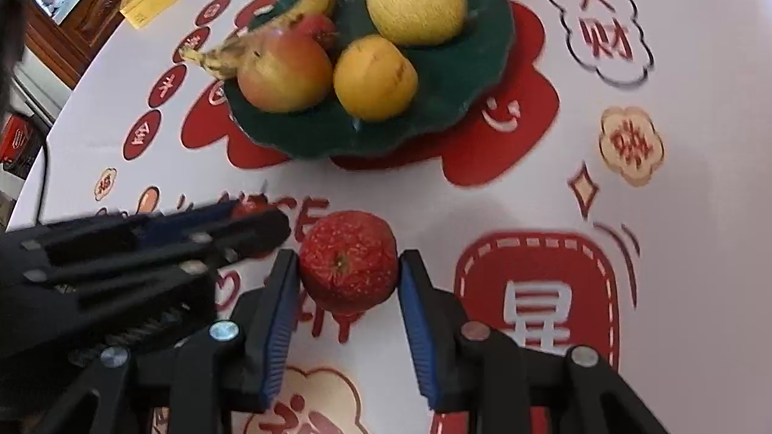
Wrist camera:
[request] I need the actual distance from the red fruit near (349, 259) to the green plate near (452, 84), not the on-screen one. Measure in mm. Roughly is fine.
[reply] 171 millimetres
[request] Could you estimate how far the green plate is from the camera in mm? Roughly is fine.
[reply] 240 millimetres
[request] Determine the physical width of the red fruit. Measure in mm. Roughly is fine.
[reply] 29 millimetres
[request] At what distance from the camera does the red fruit appear in mm? Roughly is fine.
[reply] 106 millimetres
